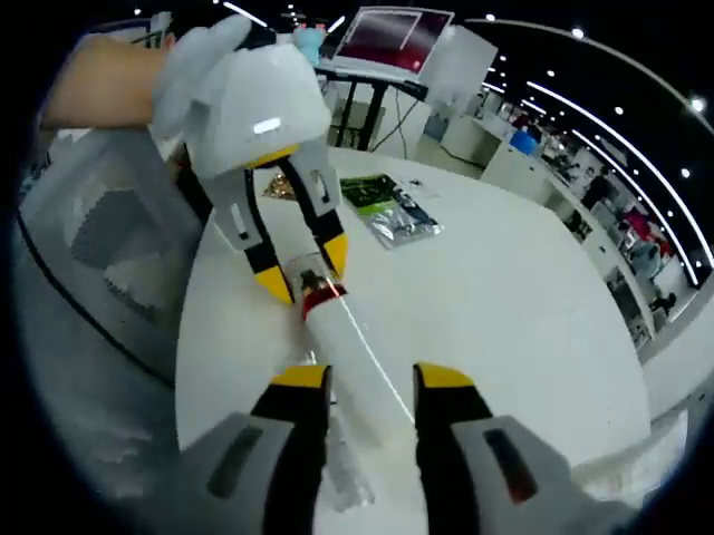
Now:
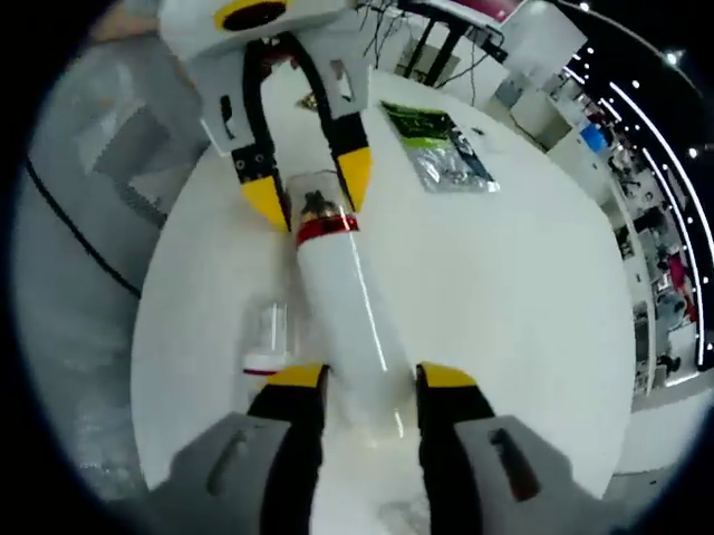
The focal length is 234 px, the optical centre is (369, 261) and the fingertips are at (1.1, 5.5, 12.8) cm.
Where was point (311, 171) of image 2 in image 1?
[303, 254]
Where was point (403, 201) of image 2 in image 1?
[370, 262]
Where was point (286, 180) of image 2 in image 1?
[284, 264]
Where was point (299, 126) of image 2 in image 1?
[278, 216]
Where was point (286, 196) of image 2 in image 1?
[287, 278]
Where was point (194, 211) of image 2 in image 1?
[208, 296]
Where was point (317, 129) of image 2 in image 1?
[297, 220]
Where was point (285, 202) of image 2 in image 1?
[288, 283]
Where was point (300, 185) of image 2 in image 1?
[296, 267]
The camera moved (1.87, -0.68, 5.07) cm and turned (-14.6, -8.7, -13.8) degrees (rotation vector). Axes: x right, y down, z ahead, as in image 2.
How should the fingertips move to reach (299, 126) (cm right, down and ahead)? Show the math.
In image 1: (278, 216)
Lens distortion: too large to triangulate
Depth ≈ 20.4 cm
Right of the camera ≈ -7.2 cm
Down from the camera ≈ -14.0 cm
From the fingertips = (right, down, depth) − fingertips = (-7.2, -14.0, 20.4) − (1.1, 5.5, 12.8) = (-8.3, -19.5, 7.6) cm
Between the fingers? no
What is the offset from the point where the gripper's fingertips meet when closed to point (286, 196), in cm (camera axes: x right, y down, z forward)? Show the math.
In image 1: (287, 278)
Lens distortion: small
Corrected for the turn = (287, 278) rotated by (14.6, 8.7, 13.8) degrees = (329, 203)
Parallax in x = 329 − 286 = 43 px
Pixels from centre = 329 − 369 = -40 px
Depth = (focal length × move right − pixels from centre × move ahead) ÷ parallax = (234 × 1.87 − (-40) × 5.07) ÷ 43 = (437.58 − (-202.8)) ÷ 43 = 640.38 ÷ 43 = 14.9 cm
Right of the camera ≈ -5.7 cm
Down from the camera ≈ -4.5 cm
From the fingertips = (right, down, depth) − fingertips = (-5.7, -4.5, 14.9) − (1.1, 5.5, 12.8) = (-6.8, -10.0, 2.1) cm
Between the fingers? no
